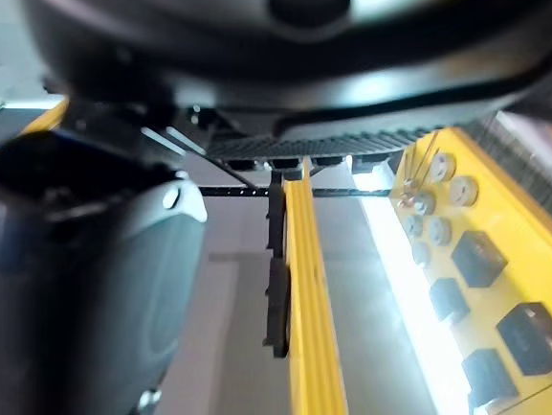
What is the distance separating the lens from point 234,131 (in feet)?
0.219

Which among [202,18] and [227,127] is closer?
[202,18]

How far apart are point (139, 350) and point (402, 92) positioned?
72 mm

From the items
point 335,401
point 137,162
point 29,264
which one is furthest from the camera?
point 335,401

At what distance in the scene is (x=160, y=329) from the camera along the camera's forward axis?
0.219ft

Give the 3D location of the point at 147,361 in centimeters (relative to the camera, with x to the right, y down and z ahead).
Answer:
(-2.9, 3.5, 6.4)

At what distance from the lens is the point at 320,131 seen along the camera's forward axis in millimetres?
64

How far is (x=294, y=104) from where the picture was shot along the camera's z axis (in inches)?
2.16

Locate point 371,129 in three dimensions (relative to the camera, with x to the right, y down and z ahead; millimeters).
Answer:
(21, -16, 63)

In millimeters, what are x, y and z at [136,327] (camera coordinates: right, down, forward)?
(-28, 24, 57)

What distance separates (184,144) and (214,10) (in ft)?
0.096

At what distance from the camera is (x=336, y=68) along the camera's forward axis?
0.158 ft

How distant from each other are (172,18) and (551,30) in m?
0.059

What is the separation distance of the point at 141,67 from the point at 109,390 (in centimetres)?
5.8

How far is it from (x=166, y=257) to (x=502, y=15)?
7.3cm

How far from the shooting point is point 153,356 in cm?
6.6

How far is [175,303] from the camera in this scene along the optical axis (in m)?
0.071

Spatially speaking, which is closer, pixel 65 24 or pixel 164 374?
pixel 65 24

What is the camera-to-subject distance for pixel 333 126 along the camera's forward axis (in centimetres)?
6.2

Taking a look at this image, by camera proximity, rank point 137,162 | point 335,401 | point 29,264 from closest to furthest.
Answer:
point 29,264 → point 137,162 → point 335,401

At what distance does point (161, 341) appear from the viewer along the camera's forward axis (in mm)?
68

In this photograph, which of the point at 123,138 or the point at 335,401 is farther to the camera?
the point at 335,401
